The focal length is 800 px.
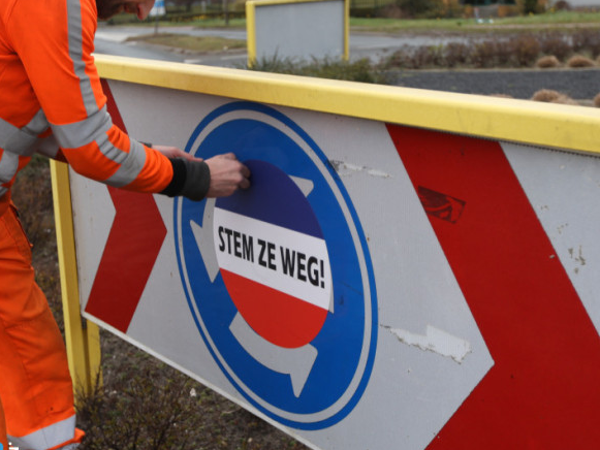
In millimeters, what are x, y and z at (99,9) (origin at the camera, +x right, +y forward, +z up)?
(-547, 2172, 588)

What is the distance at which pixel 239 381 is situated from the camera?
2437 millimetres

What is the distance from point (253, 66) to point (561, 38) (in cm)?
798

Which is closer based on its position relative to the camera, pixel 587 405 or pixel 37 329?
pixel 587 405

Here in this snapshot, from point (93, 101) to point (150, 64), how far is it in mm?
607

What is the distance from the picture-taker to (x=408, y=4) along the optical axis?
39.7 metres

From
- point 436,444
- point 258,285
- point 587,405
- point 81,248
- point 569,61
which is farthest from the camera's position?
point 569,61

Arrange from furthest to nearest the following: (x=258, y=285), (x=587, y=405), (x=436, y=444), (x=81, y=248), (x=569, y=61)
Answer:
(x=569, y=61) → (x=81, y=248) → (x=258, y=285) → (x=436, y=444) → (x=587, y=405)

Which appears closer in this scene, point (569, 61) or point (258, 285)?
point (258, 285)

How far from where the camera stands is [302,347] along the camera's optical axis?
2135 mm

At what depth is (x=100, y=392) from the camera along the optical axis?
10.9ft

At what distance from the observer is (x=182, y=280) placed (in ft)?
8.46

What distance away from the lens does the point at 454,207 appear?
160 centimetres

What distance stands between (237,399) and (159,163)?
82 cm

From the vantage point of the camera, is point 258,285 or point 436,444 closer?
point 436,444

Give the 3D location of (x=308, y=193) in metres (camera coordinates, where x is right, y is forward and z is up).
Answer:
(0.02, 1.99, 0.08)

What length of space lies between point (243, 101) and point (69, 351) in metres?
1.70

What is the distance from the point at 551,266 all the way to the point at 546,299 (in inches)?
2.6

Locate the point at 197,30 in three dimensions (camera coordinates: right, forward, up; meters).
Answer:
(-4.41, 34.27, 8.40)

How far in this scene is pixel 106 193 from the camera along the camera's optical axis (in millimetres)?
2877

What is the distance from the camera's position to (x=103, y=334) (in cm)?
417

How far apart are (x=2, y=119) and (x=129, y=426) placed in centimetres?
126

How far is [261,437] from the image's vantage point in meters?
3.12
